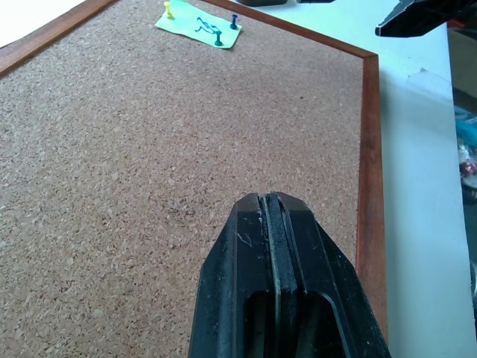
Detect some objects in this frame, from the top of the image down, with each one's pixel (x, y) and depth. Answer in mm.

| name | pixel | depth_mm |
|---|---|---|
| green paper note | [188, 20] | 295 |
| cork board | [128, 145] | 188 |

